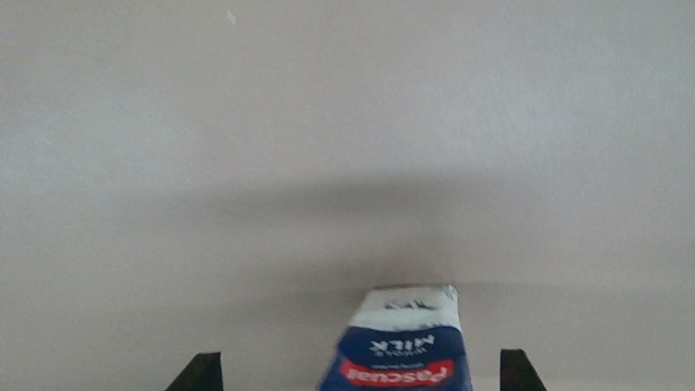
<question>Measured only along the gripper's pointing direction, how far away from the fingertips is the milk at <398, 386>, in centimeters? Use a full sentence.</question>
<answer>Looking down the gripper's axis, the fingertips are behind the milk at <398, 386> by 4.5 cm.</answer>
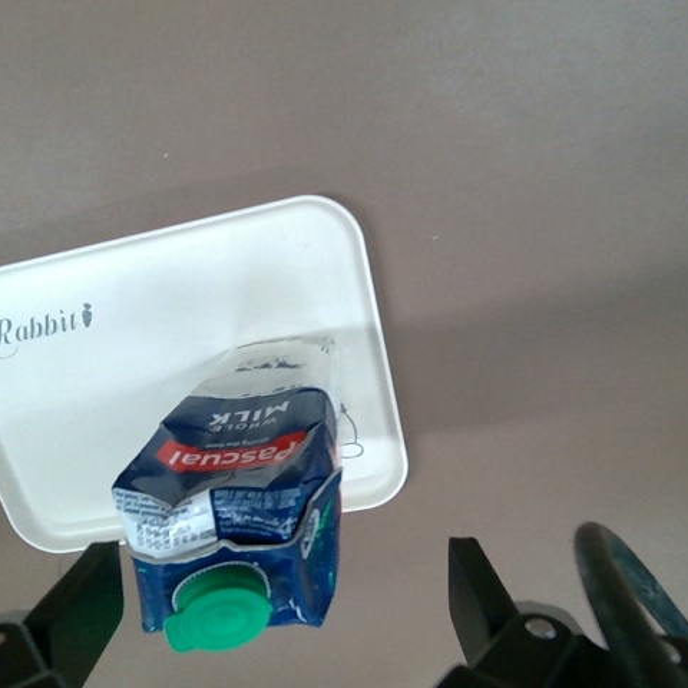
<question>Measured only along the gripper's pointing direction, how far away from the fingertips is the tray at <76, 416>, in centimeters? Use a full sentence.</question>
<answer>Looking down the gripper's axis, the fingertips are behind the tray at <76, 416> by 23.7 cm.</answer>
